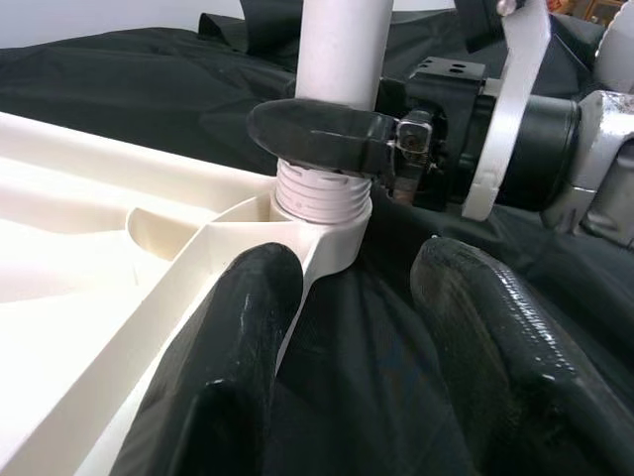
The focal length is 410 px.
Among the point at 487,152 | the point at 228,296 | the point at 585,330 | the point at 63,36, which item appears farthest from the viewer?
the point at 63,36

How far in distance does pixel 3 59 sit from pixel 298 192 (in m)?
0.34

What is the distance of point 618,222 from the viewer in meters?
0.14

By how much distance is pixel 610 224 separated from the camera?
0.15 meters

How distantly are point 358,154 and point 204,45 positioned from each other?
1.338 feet

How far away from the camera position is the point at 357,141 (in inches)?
5.98

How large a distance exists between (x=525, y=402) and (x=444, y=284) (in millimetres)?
30

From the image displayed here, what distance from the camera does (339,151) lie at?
0.16 m

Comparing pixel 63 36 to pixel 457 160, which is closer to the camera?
pixel 457 160

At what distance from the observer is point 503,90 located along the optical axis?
139mm

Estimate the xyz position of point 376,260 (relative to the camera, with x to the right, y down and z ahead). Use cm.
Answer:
(3.4, 1.3, 24.0)

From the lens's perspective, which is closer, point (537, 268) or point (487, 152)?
point (487, 152)

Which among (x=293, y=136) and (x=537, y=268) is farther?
(x=537, y=268)

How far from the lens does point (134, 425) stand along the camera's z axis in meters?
0.06

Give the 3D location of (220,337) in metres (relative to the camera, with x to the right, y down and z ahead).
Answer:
(-0.015, 0.015, 0.062)

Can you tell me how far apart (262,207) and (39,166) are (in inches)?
4.89

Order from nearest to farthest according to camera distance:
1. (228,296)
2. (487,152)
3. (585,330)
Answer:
(228,296) → (487,152) → (585,330)

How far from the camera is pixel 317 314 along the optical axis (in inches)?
7.97

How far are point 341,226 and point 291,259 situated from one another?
107 mm

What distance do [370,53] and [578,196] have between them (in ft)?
0.32

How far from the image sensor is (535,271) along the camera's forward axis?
225 mm

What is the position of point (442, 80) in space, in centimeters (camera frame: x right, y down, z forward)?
(4.5, -5.8, 14.9)

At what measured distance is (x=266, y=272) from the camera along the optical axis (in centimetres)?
8.1
